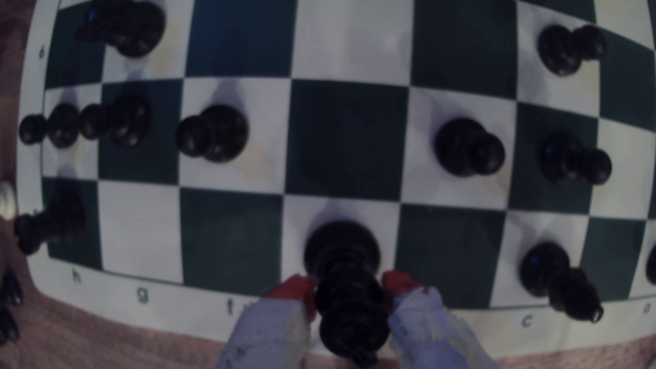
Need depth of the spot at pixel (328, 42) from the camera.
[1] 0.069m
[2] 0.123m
2

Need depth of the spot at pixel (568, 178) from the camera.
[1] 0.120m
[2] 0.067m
1

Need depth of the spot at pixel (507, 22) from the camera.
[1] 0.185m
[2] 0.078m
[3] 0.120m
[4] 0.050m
3

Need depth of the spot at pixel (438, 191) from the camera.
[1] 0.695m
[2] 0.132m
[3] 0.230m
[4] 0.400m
2

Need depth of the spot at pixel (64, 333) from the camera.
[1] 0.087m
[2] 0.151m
2

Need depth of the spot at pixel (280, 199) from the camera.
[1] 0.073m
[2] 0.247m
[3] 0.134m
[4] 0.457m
3

